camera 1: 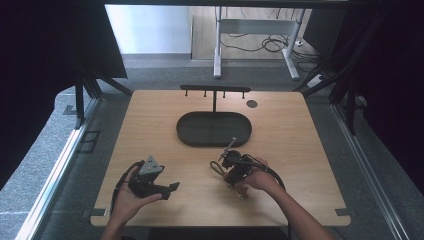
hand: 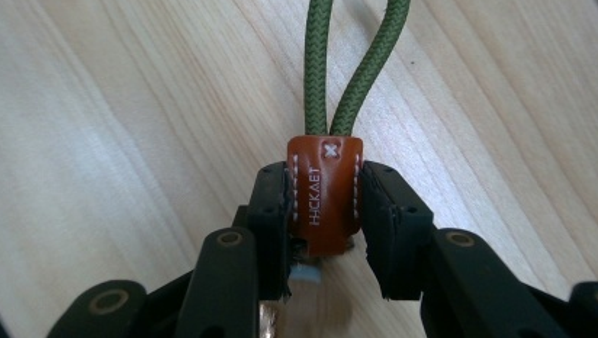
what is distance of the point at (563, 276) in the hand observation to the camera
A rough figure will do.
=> 125 millimetres
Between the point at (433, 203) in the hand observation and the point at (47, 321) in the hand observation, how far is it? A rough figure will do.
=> 169 millimetres
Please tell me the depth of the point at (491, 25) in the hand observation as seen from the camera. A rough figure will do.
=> 124 millimetres
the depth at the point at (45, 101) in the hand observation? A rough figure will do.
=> 131 millimetres
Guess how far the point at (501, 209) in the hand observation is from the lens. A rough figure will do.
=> 125 millimetres
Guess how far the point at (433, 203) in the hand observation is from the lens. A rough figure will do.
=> 126 millimetres
